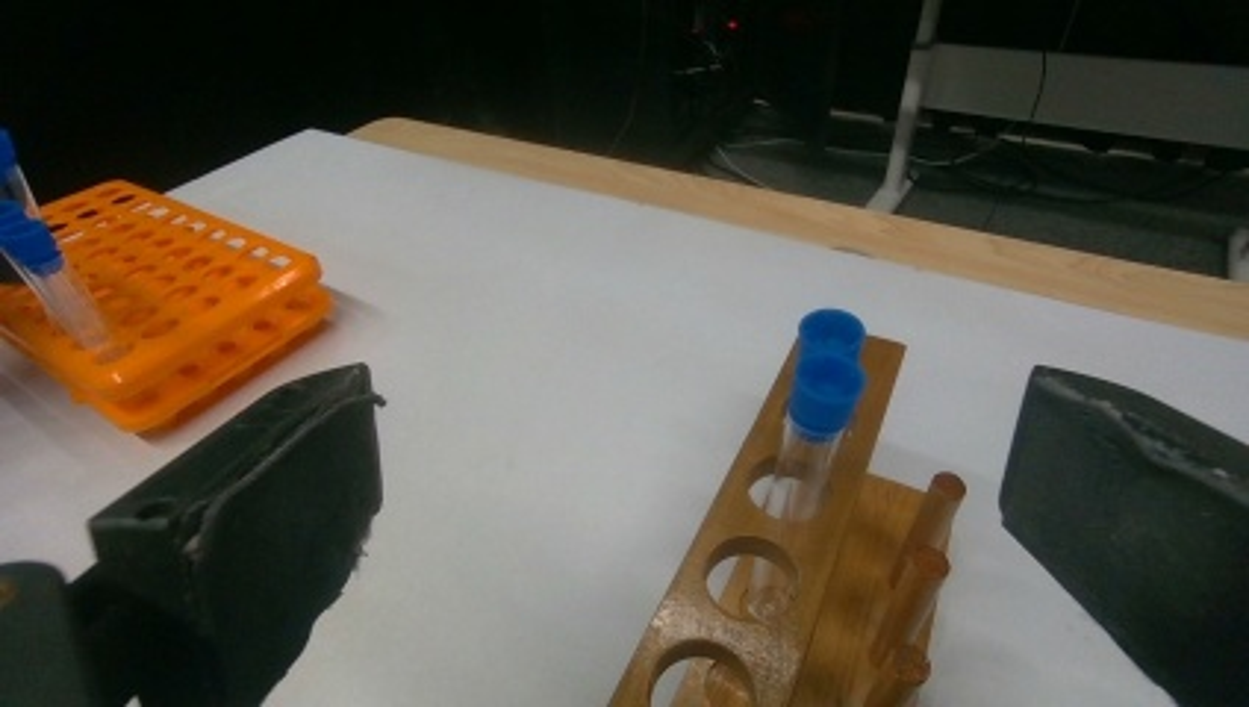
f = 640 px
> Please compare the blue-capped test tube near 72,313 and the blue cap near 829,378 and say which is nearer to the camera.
The blue cap.
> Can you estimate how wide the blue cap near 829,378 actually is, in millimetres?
14 millimetres.
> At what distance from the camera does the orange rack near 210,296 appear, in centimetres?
34.0 centimetres.
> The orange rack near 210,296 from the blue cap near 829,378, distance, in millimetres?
330 millimetres.
